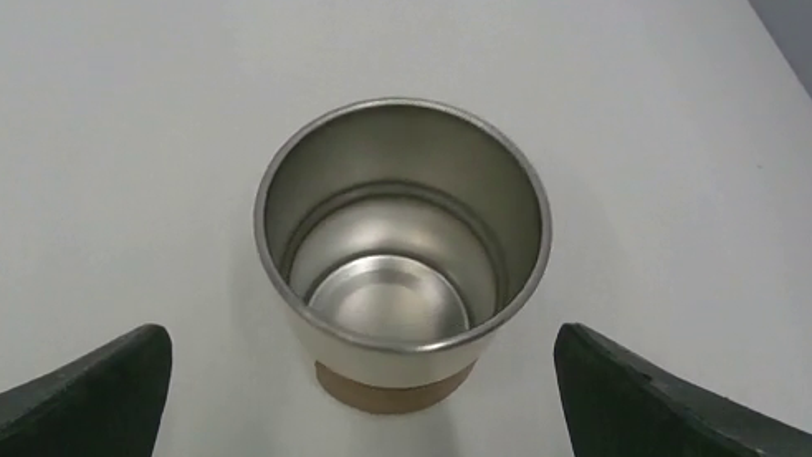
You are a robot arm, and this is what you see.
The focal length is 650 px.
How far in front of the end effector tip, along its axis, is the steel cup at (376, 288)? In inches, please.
Close to 2.7 in.
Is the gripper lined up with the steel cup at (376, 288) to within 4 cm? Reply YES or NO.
NO
